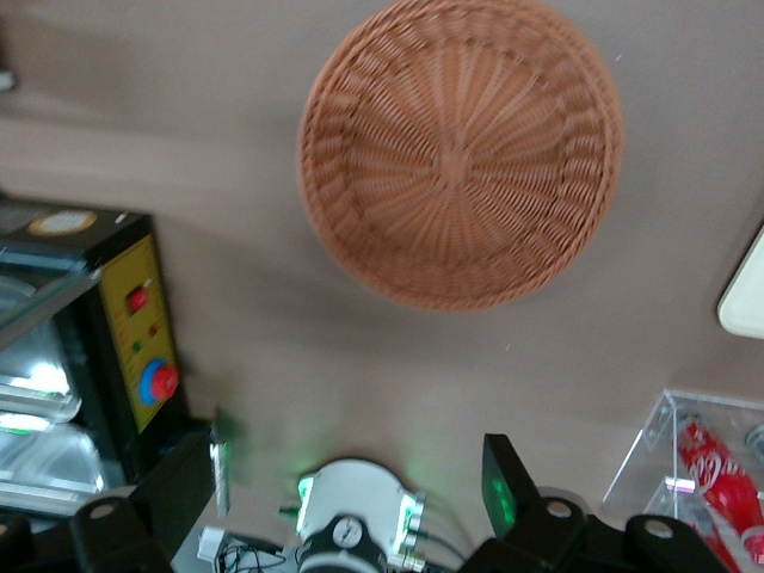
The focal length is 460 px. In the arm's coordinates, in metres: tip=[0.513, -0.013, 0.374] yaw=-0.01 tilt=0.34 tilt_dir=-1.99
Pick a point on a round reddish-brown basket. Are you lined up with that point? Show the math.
Round reddish-brown basket: at (462, 130)
Going straight down, the gripper lands at: (419, 184)
Offset right in the image ≈ 0.039 m
Offset up in the image ≈ 0.053 m
Image right, in the arm's axes = (cos(yaw), sin(yaw)) = (cos(-0.01), sin(-0.01)) = (1.000, -0.010)
Image up, in the arm's axes = (-sin(yaw), cos(yaw)) = (0.010, 1.000)
Move = offset right × image right + offset up × image up = 0.039 × (1.000, -0.010) + 0.053 × (0.010, 1.000) = (0.040, 0.053) m
Goal = tip + move = (0.513, -0.013) + (0.040, 0.053) = (0.553, 0.040) m
Length of the move = √(0.040² + 0.053²) = 0.066 m
Lined up (within 0.02 m)? 0.066 ≥ 0.02, so no
